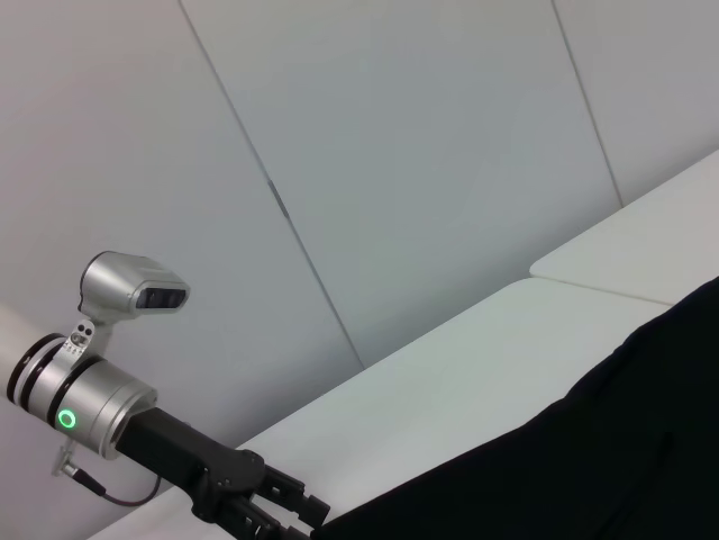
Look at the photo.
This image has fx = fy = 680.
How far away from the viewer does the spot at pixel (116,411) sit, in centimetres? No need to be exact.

About 47 cm from the camera.

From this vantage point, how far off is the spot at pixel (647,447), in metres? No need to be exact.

Maybe 0.43 m.

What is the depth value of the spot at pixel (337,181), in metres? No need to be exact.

Roughly 0.77 m.

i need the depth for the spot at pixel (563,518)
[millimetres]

Estimated at 410 mm.

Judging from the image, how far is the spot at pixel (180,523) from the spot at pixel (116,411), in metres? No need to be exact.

Looks like 0.21 m.

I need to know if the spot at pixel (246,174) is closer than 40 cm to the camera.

no

